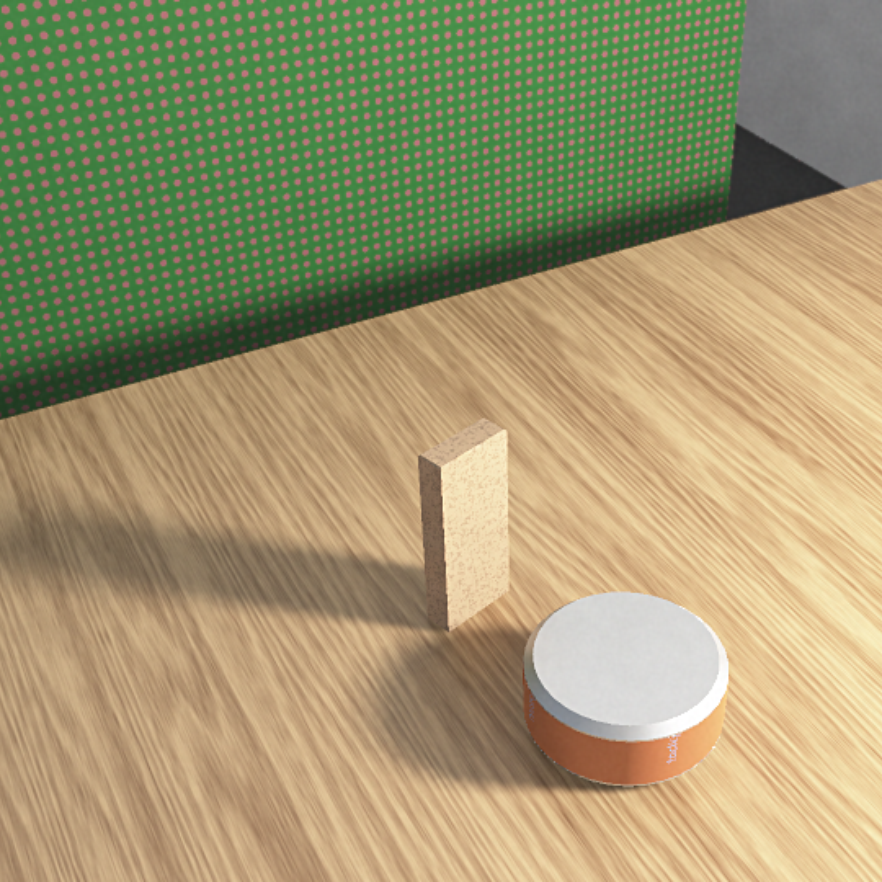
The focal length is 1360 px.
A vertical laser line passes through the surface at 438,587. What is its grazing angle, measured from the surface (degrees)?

approx. 0°

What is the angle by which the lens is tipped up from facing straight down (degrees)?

approx. 54°

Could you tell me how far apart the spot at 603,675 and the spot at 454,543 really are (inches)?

approx. 3.6 inches

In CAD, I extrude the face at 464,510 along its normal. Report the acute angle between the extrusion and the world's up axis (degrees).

approx. 90°

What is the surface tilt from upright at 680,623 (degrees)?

approx. 90°

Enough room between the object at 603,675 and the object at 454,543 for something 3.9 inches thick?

no

